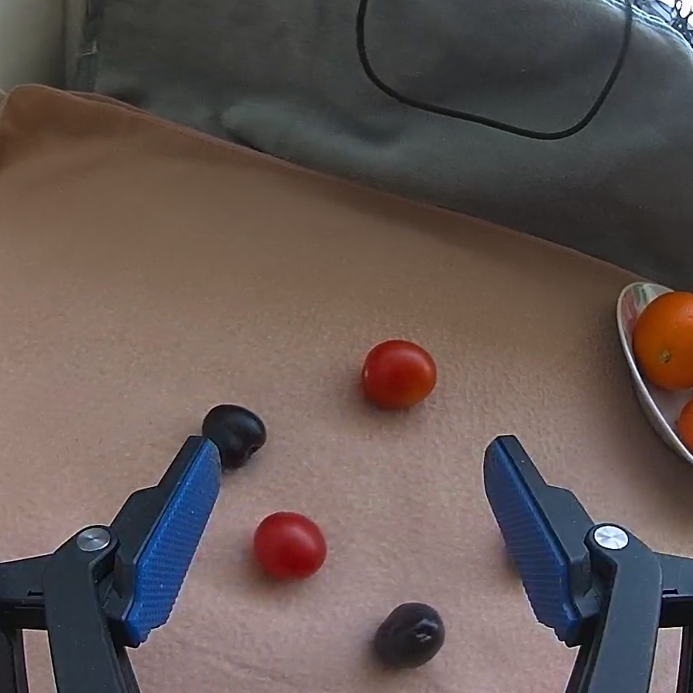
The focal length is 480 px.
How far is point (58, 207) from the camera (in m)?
0.227
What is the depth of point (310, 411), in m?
0.199
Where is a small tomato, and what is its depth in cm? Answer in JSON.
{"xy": [289, 544], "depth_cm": 14.2}
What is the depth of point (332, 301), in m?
0.244
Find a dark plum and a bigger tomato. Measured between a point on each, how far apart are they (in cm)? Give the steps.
Dark plum: pixel (408, 633), depth ≈ 12.9 cm
Bigger tomato: pixel (399, 375), depth ≈ 20.2 cm
Gap across the image ≈ 7.8 cm
Depth gap = 20.2 − 12.9 = 7.3 cm
Distance = √(gap across the image² + depth gap²) = √(7.8² + 7.3²) = 10.7 cm
